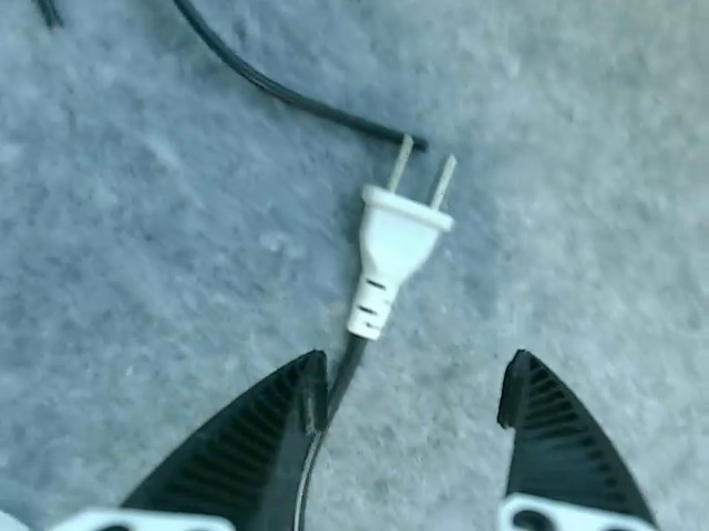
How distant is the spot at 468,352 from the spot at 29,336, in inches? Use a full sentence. Taking depth into account, the spot at 29,336 and the spot at 468,352 are 4.7 in apart.
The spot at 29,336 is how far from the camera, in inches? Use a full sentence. From where the picture was taken, the spot at 29,336 is about 5.1 in away.
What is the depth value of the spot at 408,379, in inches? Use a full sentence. Judging by eye, the spot at 408,379 is 5.7 in from the camera.
